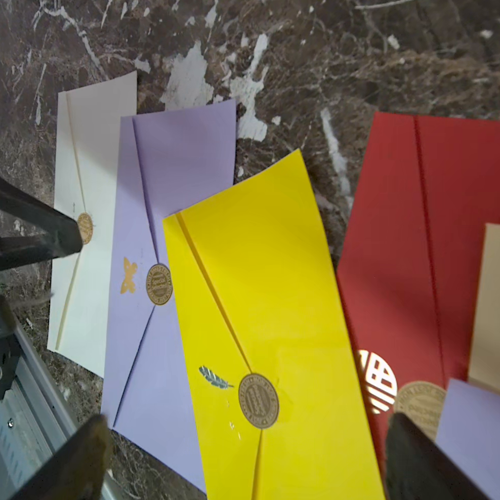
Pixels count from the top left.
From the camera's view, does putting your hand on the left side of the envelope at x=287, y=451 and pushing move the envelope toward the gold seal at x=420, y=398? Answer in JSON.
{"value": "yes"}

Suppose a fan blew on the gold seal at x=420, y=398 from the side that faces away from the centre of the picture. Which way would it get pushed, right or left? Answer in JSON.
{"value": "left"}

